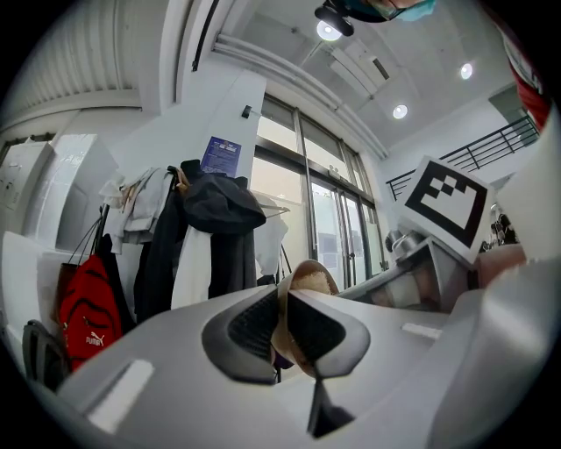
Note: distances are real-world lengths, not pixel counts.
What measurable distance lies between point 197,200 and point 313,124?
151.56 inches

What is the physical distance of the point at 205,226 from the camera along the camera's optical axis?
1.538ft

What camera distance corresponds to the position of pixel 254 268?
574 millimetres

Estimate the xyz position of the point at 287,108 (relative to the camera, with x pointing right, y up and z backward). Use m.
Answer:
(0.212, 2.830, -2.679)

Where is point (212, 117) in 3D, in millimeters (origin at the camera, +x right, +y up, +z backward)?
(-711, 1131, -1110)

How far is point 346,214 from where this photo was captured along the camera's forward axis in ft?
7.82

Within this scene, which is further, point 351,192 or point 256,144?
point 351,192

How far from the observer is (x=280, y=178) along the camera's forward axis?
1.89 meters

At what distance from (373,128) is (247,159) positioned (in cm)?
510.2

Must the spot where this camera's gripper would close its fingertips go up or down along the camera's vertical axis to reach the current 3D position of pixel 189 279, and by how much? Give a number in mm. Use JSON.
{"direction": "down", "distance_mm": 149}

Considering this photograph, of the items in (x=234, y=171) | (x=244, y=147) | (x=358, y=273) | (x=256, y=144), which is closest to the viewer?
(x=234, y=171)

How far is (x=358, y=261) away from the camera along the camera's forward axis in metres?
2.27

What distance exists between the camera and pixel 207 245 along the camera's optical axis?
481 mm

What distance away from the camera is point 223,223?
50.5 cm

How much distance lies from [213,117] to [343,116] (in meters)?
3.73

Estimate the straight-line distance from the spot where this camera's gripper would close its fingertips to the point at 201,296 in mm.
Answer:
460

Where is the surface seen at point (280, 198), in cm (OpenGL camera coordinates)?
(2.0, 31.5, -176.7)

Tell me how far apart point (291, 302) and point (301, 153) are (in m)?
2.47

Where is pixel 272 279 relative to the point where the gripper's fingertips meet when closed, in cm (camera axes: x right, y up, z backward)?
(-4.6, -29.3, -64.3)

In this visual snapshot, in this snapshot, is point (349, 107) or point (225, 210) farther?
point (349, 107)

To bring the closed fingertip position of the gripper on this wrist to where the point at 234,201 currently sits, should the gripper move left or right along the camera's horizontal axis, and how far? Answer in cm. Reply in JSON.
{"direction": "left", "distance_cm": 19.7}

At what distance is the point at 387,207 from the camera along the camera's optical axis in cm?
334.3

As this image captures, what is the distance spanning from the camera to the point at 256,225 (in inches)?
24.48

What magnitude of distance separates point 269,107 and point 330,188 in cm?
218.4

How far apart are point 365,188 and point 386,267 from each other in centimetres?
237.8

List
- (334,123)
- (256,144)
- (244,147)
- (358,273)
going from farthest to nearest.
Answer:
1. (334,123)
2. (358,273)
3. (256,144)
4. (244,147)

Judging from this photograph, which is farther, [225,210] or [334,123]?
[334,123]
